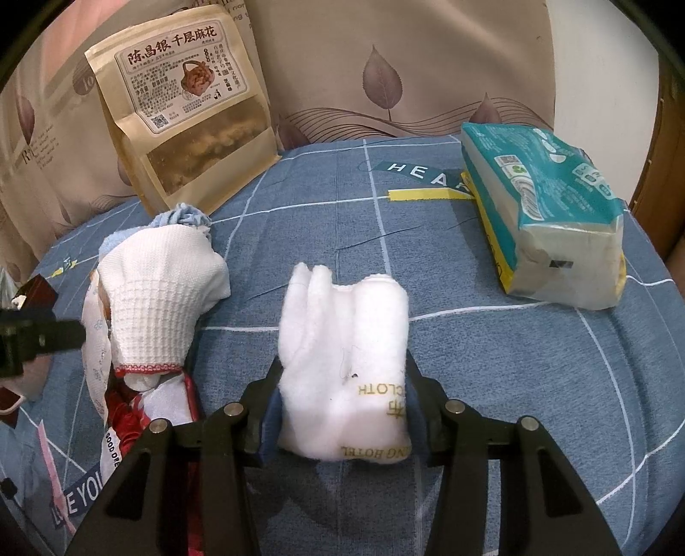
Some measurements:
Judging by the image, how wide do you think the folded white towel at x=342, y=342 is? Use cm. ~4.8 cm
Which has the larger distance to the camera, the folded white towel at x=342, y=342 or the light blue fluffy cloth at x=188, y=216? The light blue fluffy cloth
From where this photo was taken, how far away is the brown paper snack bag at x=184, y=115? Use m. ~0.180 m
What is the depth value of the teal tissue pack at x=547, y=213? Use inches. ~3.9 in
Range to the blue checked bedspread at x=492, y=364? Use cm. ~11.0 cm
